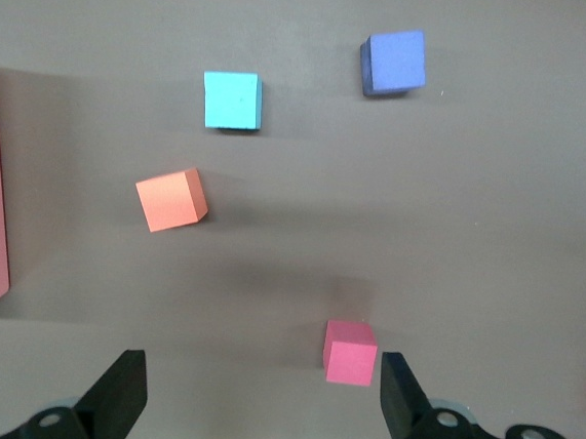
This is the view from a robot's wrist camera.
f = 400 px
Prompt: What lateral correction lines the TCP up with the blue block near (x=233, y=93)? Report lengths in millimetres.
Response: left 53 mm

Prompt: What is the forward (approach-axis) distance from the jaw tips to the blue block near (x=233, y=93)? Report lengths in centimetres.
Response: 28.9 cm

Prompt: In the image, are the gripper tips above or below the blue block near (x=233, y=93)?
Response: below

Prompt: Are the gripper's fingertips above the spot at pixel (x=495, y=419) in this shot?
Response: yes

